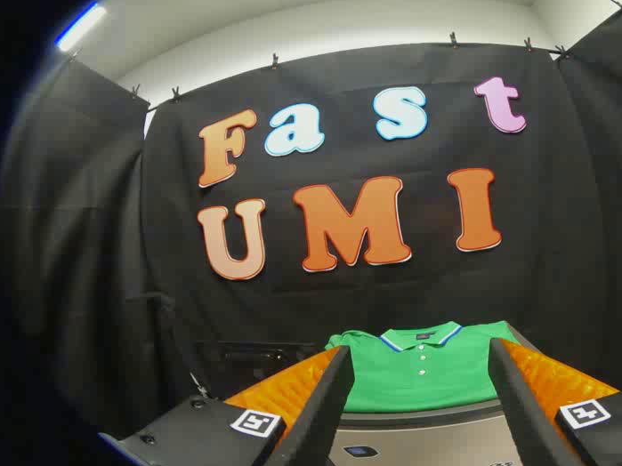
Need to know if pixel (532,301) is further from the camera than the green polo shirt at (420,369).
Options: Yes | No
Yes
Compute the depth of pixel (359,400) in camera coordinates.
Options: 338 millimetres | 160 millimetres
338 millimetres
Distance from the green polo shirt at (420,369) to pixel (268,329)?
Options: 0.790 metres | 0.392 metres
0.790 metres
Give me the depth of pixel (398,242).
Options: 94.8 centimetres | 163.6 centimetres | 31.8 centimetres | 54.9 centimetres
94.8 centimetres
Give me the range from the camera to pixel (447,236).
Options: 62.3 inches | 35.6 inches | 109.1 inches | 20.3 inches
35.6 inches
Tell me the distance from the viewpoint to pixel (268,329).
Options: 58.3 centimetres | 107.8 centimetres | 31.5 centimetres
107.8 centimetres
